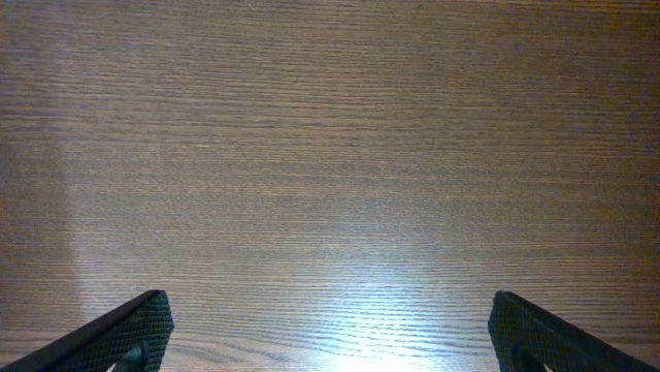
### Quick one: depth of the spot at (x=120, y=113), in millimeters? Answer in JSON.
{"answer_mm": 232}

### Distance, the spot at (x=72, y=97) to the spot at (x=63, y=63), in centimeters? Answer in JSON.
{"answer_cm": 2.3}

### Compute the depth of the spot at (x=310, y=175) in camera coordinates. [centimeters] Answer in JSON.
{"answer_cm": 24.6}

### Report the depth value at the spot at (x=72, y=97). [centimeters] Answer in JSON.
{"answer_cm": 22.9}

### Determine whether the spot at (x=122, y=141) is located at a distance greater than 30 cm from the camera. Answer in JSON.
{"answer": false}

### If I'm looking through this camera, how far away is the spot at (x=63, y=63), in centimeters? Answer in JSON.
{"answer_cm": 22.6}

